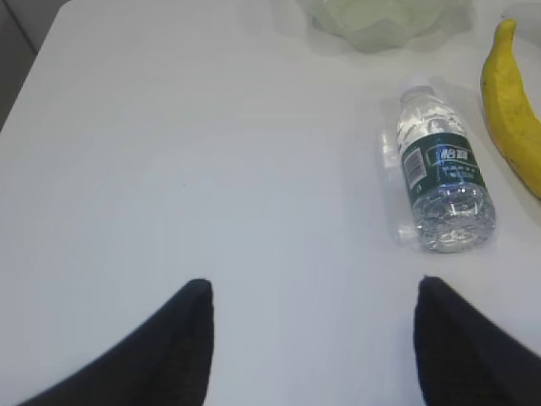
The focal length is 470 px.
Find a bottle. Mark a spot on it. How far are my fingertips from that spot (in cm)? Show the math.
Where the fingertips would meet: pixel (313, 311), depth ≈ 12.0 cm
Bottle: pixel (453, 211), depth ≈ 34.5 cm
Ahead = object depth − fingertip depth = 34.5 − 12.0 = 22.5 cm
Right of the fingertips ≈ 10.7 cm
Down from the fingertips ≈ -1.5 cm
Distance = √(ahead² + right² + down²) = √(22.5² + 10.7² + (-1.5)²) = 25.0 cm
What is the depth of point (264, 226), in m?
0.406
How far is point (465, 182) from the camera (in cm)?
35.4
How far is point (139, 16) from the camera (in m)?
0.615
